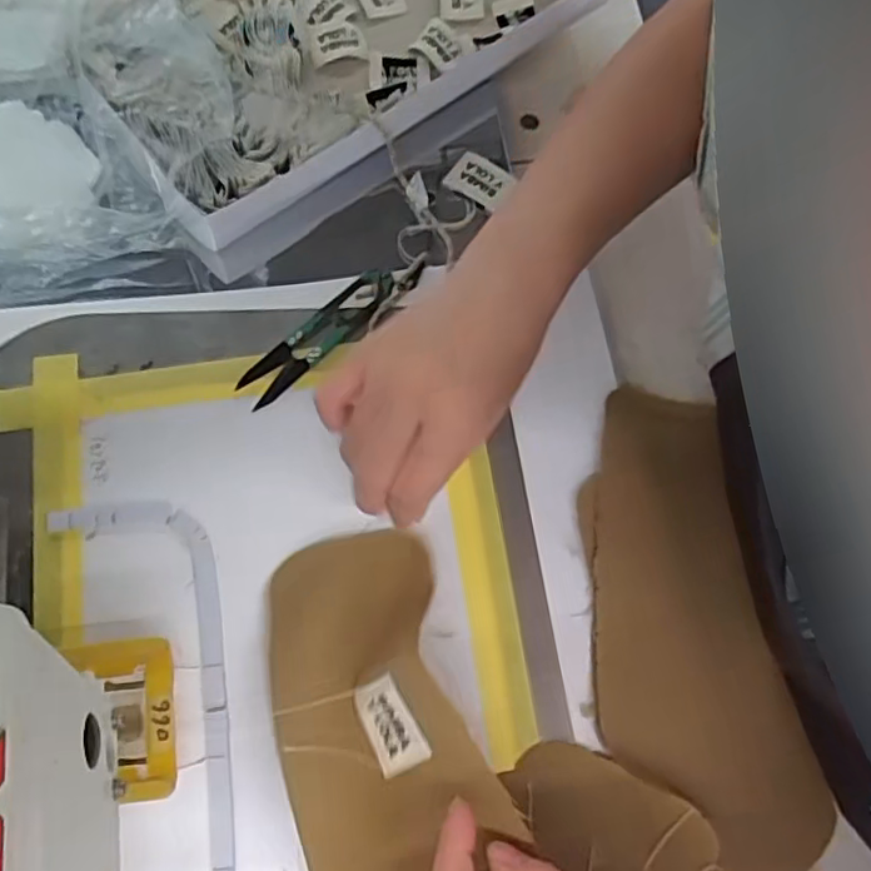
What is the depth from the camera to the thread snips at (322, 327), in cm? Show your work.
Opposite edges: (253, 405), (424, 272)
Physical size across the view ≈ 11.9 cm
Size in pixels = √((424 - 253)² + (405 - 272)²) = 217 px
Focal length ≈ 740 px
Distance = focal length · physical size / size in pixels = 740 · 11.9 / 217 = 40.6 cm
